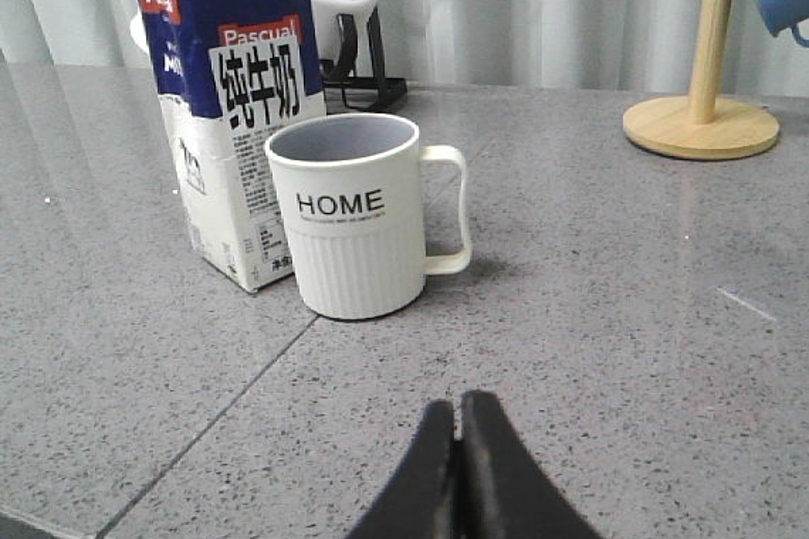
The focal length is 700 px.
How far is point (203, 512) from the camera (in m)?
0.283
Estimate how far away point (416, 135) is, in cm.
37.1
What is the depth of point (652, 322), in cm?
37.6
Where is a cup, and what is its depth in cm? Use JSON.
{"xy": [345, 170], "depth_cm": 34.6}
